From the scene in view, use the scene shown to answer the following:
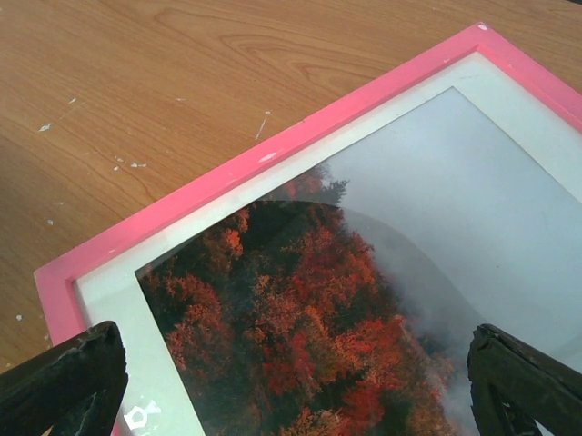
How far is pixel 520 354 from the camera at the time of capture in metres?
0.074

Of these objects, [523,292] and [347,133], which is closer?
[523,292]

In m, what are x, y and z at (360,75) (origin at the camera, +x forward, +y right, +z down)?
(0.333, 0.066, -0.132)

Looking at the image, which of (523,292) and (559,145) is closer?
(523,292)

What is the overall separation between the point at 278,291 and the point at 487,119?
0.221 meters

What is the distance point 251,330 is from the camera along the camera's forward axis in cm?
24.3

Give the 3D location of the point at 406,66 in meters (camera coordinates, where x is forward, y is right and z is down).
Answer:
(0.315, 0.104, -0.133)

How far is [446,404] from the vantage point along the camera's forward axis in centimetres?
21.5

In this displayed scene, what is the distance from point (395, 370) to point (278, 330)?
0.079m

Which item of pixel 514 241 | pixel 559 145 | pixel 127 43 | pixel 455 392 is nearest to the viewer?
pixel 455 392

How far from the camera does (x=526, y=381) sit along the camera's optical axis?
0.236 feet

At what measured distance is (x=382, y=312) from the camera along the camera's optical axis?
9.44 inches

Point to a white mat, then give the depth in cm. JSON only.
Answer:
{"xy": [114, 291], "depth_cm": 26.3}

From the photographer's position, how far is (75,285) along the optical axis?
266 mm

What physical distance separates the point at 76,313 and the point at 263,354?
137mm

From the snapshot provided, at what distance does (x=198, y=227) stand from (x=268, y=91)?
5.90 inches

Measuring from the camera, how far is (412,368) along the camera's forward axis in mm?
224

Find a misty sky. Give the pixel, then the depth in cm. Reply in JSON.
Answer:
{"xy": [427, 259], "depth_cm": 25.1}

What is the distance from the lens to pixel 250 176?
11.36 inches
